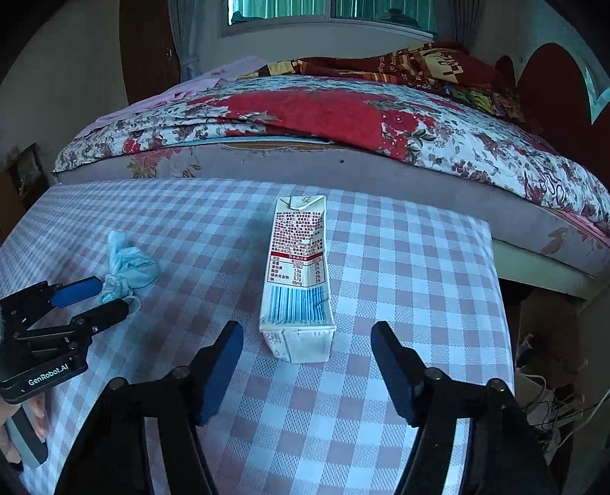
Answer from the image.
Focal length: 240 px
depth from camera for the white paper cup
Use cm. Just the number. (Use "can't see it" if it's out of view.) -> can't see it
